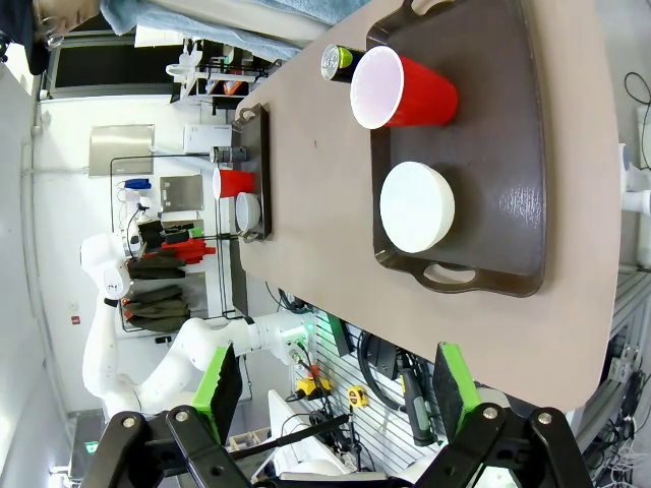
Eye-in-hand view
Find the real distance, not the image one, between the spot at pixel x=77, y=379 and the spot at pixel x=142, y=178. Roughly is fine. 10 ft
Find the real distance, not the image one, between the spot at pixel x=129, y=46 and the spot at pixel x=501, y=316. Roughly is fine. 18 ft
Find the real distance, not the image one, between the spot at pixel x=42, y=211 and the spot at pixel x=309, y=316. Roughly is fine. 15 ft
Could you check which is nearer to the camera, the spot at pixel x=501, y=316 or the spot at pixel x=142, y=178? The spot at pixel x=501, y=316
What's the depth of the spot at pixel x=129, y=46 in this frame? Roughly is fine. 13 ft
